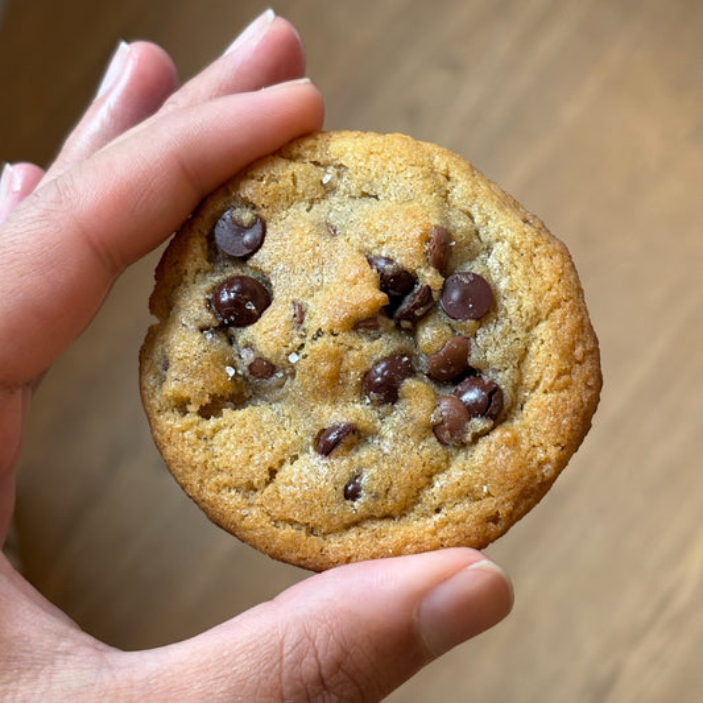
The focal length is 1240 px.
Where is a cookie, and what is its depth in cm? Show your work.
Pixel: (366, 354)
Edges: (148, 342), (599, 369)
Span in pixels = sqrt((599 - 148)^2 + (369 - 342)^2) = 452 px
Real span: about 7.4 cm
Distance = focal length * real span / span in pixels = 1240 * 7.4 / 452 = 20.3 cm
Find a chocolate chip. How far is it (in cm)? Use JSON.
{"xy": [239, 301], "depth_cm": 20.4}
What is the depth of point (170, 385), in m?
0.207
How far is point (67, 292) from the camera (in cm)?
21.2
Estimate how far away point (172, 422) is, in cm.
20.8
